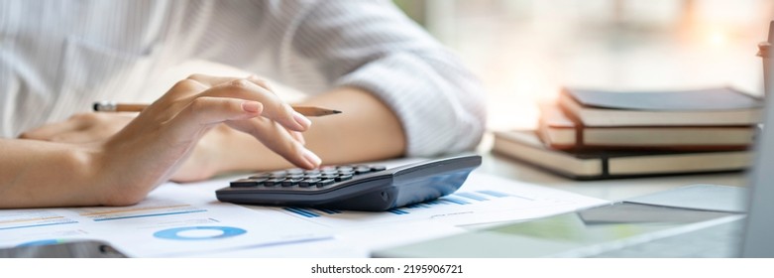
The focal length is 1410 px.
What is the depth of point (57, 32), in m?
1.40
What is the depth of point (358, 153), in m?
1.21
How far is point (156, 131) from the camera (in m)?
0.97
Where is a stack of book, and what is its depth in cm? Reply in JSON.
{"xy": [639, 133], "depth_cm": 110.4}
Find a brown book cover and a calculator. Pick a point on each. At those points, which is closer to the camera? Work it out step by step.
Brown book cover: pixel (614, 160), depth ≈ 107.7 cm
Calculator: pixel (353, 185), depth ≈ 91.1 cm
Compare the depths: 91.1 < 107.7
Closer: calculator
